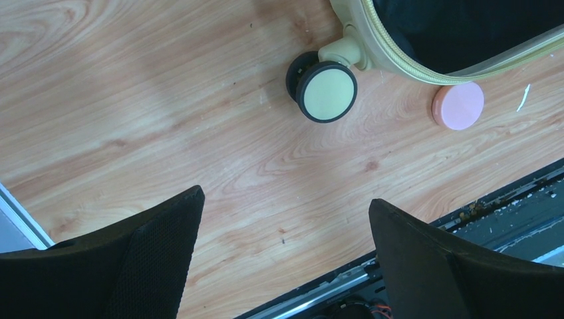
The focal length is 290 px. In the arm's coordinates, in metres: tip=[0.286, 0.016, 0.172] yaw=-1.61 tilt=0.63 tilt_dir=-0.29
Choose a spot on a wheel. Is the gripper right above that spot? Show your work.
Wheel: at (322, 88)
Spot straight below the gripper: (260, 139)
Gap right in the image ~ 0.048 m
Gap up in the image ~ 0.054 m
Image right, in the arm's axes = (cos(yaw), sin(yaw)) = (cos(-1.61), sin(-1.61)) = (-0.039, -0.999)
Image up, in the arm's axes = (-sin(yaw), cos(yaw)) = (0.999, -0.039)
Move = gap right * image right + gap up * image up = 0.048 * (-0.039, -0.999) + 0.054 * (0.999, -0.039) = (0.052, -0.050) m
Target = tip + move = (0.286, 0.016) + (0.052, -0.050) = (0.338, -0.034) m
Length of the move = sqrt(0.052**2 + (-0.050)**2) = 0.072 m
Lined up (within 0.02 m)? 0.072 >= 0.02, so no
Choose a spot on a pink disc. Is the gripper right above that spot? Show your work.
Pink disc: at (459, 99)
Spot straight below the gripper: (260, 139)
Gap right in the image ~ 0.218 m
Gap up in the image ~ 0.045 m
Image right, in the arm's axes = (cos(yaw), sin(yaw)) = (cos(-1.61), sin(-1.61)) = (-0.039, -0.999)
Image up, in the arm's axes = (-sin(yaw), cos(yaw)) = (0.999, -0.039)
Move = gap right * image right + gap up * image up = 0.218 * (-0.039, -0.999) + 0.045 * (0.999, -0.039) = (0.036, -0.220) m
Target = tip + move = (0.286, 0.016) + (0.036, -0.220) = (0.322, -0.204) m
Length of the move = sqrt(0.036**2 + (-0.220)**2) = 0.223 m
Lined up (within 0.02 m)? 0.223 >= 0.02, so no
